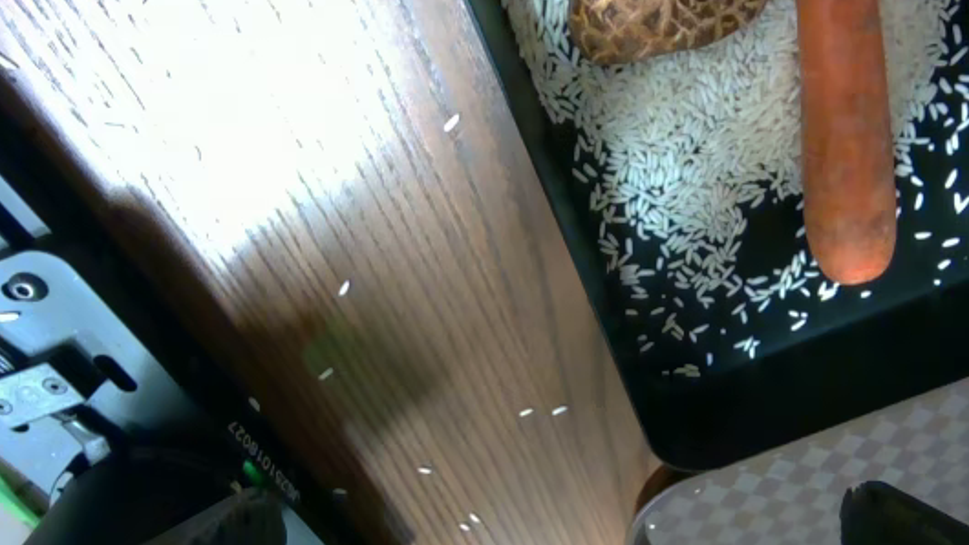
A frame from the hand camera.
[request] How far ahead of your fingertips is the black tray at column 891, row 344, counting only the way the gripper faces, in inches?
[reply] 5.6 in.
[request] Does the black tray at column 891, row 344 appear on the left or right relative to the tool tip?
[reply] Right.
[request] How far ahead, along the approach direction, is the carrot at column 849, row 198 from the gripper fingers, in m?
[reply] 0.114 m.
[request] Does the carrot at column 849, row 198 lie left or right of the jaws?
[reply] Right.
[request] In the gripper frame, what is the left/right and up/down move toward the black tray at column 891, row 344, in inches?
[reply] Right: 5.3 in / down: 1.9 in.
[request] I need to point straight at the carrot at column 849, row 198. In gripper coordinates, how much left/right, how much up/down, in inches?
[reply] Right: 3.6 in / up: 0.8 in.
